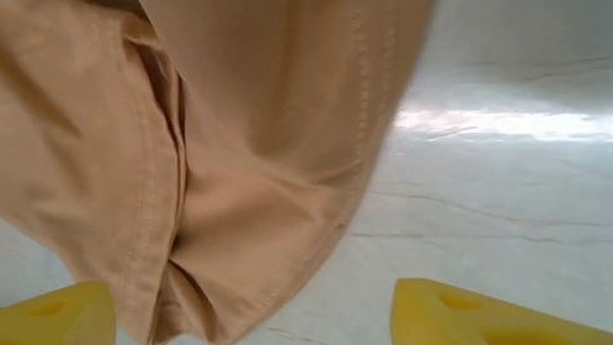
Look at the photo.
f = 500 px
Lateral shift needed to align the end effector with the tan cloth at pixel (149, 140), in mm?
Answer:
Around 37 millimeters to the left.
